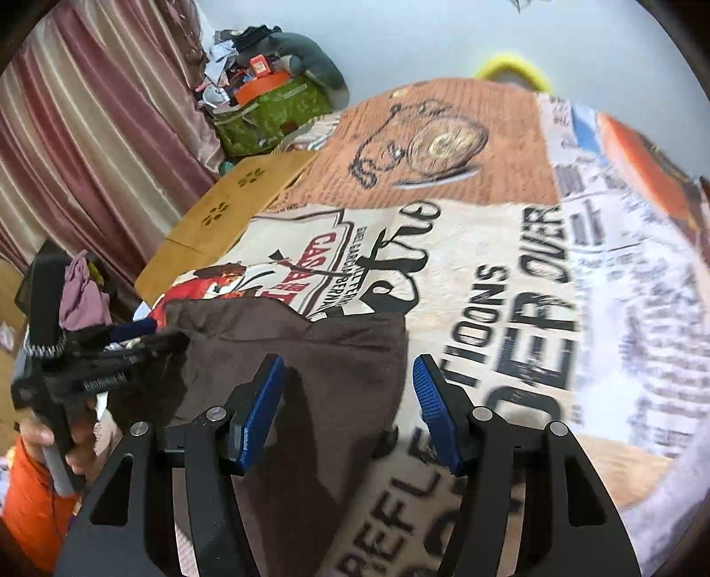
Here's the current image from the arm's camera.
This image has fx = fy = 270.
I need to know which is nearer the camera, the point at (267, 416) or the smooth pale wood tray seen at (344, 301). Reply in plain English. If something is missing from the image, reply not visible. not visible
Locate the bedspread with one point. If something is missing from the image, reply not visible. (510, 274)
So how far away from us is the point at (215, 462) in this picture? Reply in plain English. The depth is 5.5 cm.
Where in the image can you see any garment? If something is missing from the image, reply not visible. (310, 355)
